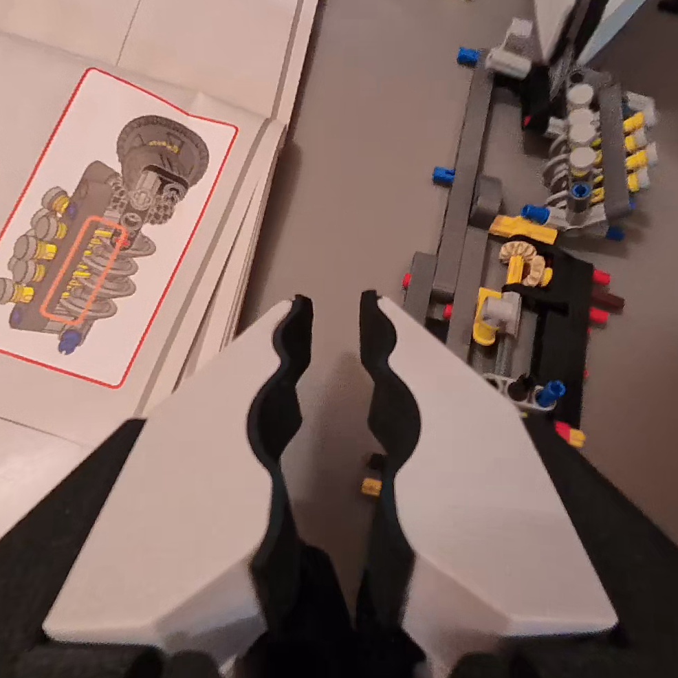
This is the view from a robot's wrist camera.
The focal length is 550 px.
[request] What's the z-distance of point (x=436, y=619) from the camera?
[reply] 6.7 centimeters
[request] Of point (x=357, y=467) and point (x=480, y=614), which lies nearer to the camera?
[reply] point (x=480, y=614)
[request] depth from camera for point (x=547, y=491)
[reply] 8.1 centimeters
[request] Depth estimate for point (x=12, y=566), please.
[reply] 6.9 centimeters
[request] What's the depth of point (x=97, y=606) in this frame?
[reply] 6.4 centimeters
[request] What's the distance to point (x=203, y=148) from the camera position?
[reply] 19.1 centimeters
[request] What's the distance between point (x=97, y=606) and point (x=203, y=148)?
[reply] 15.9 centimeters
